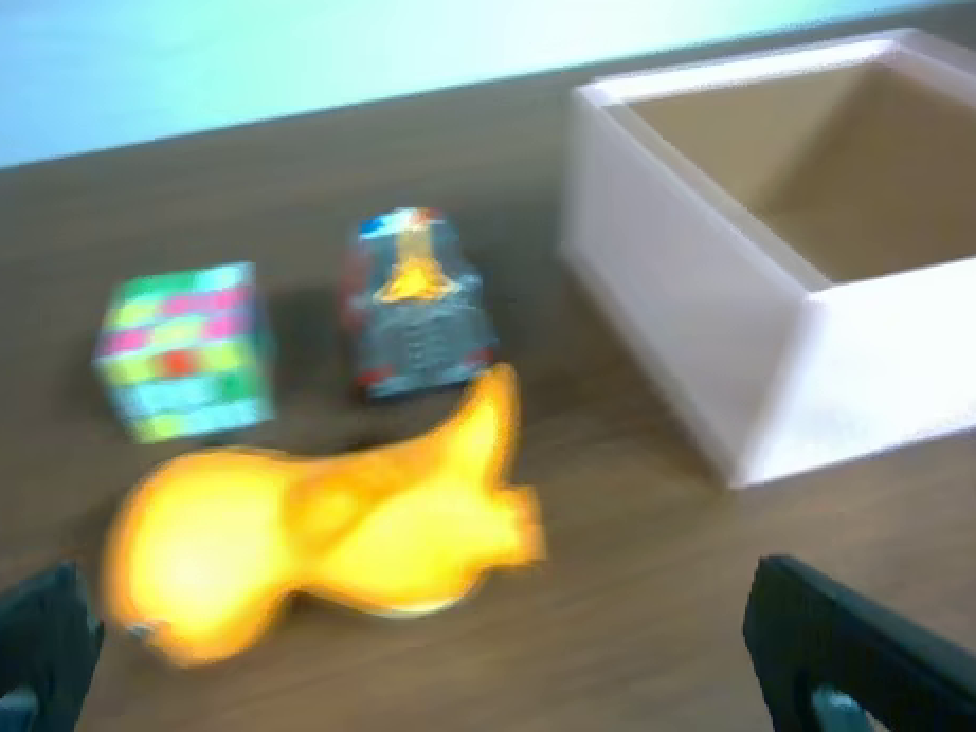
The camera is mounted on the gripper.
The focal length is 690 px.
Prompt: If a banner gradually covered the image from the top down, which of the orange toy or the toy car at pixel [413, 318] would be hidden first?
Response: the toy car

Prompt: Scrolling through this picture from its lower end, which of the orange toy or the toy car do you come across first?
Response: the orange toy

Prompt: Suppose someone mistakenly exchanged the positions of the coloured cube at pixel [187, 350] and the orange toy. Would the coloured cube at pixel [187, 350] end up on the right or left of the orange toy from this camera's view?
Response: right

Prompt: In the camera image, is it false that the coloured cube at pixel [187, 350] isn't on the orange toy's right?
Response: no

